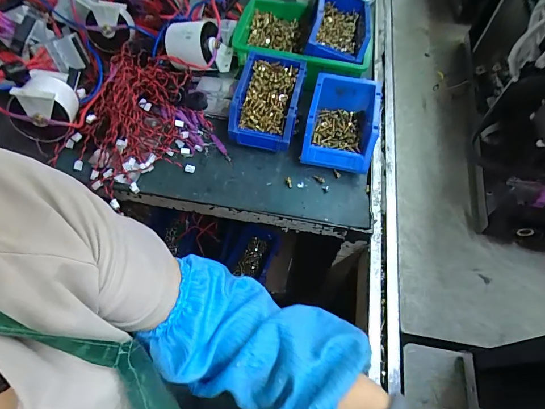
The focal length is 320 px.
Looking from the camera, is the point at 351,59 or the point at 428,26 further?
the point at 428,26

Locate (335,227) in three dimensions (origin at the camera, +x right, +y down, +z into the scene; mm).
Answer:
(96, 35, 490)

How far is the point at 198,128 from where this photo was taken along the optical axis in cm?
56.5

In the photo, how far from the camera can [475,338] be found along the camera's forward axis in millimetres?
424

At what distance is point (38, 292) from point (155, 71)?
446 millimetres

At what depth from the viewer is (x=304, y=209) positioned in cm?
49.3

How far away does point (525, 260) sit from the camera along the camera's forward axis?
485 millimetres

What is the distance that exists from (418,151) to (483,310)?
28.8 centimetres

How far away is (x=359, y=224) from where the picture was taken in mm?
478

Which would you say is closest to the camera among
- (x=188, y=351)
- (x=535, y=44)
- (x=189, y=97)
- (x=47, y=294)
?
(x=47, y=294)

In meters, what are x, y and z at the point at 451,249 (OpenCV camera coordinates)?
(0.269, 0.067, 0.489)

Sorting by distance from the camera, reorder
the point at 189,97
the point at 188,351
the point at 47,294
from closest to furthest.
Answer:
1. the point at 47,294
2. the point at 188,351
3. the point at 189,97

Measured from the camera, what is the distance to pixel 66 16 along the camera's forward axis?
1.933 ft

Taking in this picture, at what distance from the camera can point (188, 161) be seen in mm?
538

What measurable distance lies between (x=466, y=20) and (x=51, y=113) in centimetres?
91.0

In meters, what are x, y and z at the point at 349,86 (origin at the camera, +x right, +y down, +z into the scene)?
(0.132, -0.203, 0.557)

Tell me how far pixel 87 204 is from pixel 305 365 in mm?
208

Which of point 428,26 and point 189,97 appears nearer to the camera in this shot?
point 189,97

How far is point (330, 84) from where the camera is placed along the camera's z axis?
0.554m

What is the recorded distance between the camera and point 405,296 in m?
0.455

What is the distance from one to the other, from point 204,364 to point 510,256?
1.533ft

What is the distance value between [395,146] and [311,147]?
18.4cm

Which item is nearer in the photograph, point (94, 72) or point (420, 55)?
point (94, 72)
